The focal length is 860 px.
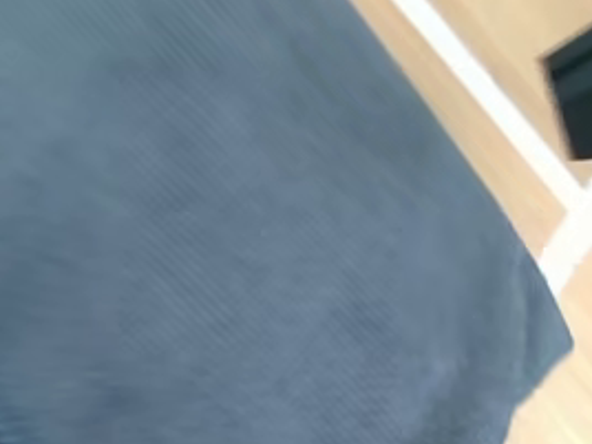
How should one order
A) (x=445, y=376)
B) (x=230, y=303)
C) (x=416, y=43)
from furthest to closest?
(x=416, y=43) → (x=445, y=376) → (x=230, y=303)

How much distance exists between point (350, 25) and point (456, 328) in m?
0.094

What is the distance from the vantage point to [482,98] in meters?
0.281

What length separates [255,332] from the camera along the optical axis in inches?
8.23

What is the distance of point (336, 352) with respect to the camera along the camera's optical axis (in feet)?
0.715

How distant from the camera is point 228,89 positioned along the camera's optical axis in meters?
0.230

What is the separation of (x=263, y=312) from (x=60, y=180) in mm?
58

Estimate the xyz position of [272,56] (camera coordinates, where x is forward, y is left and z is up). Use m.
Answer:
(0.241, 0.006, 0.045)

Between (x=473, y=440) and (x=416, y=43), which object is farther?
(x=416, y=43)

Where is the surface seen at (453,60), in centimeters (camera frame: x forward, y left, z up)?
(27.9, -5.0, 5.0)

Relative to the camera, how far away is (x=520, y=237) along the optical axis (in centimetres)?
26.9

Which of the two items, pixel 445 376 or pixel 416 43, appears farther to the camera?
pixel 416 43

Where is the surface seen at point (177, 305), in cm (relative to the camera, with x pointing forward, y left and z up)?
(20.1, 2.8, -2.0)

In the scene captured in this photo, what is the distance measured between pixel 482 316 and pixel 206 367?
8.7 centimetres

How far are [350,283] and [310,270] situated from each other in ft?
0.040

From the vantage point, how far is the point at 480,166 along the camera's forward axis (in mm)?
270

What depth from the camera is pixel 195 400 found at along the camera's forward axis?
19.5 centimetres

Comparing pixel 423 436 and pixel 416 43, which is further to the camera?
pixel 416 43

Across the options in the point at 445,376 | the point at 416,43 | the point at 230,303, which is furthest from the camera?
the point at 416,43

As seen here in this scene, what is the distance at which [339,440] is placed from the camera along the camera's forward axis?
8.12 inches

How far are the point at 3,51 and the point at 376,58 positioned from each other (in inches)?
4.34

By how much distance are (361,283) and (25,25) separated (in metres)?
0.105

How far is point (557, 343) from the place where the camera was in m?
0.258
